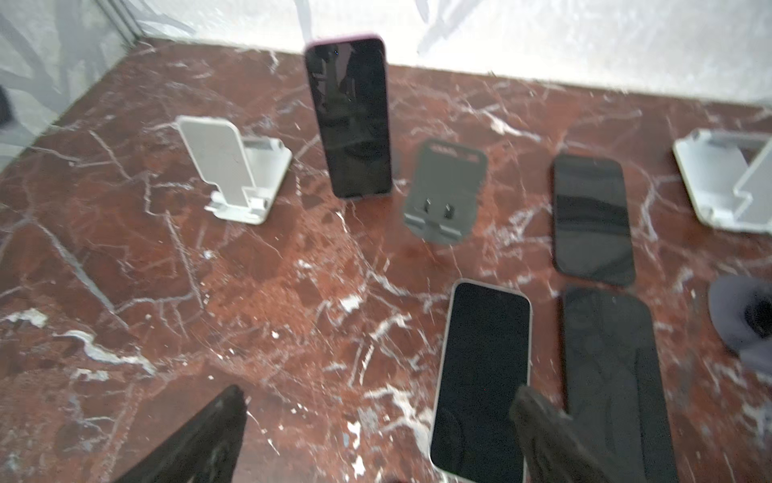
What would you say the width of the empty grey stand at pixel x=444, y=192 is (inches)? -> 2.5 inches
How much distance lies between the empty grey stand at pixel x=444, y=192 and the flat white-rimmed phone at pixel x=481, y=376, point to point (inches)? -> 6.1 inches
